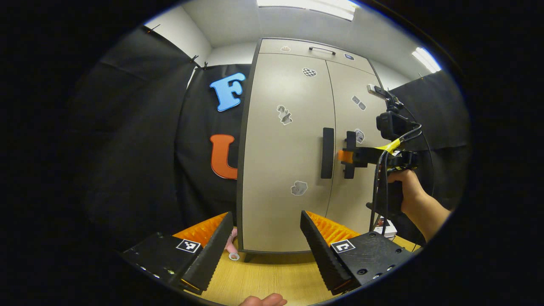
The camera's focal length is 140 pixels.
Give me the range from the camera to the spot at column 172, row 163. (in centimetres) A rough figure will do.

That's 68 centimetres.

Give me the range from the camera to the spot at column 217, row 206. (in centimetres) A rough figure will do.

That's 79 centimetres.

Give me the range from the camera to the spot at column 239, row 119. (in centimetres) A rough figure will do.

That's 81 centimetres.

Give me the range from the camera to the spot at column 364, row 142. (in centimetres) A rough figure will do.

That's 36 centimetres.

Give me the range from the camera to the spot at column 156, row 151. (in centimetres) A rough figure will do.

That's 56 centimetres.

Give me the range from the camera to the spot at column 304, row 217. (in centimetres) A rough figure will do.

That's 13 centimetres.

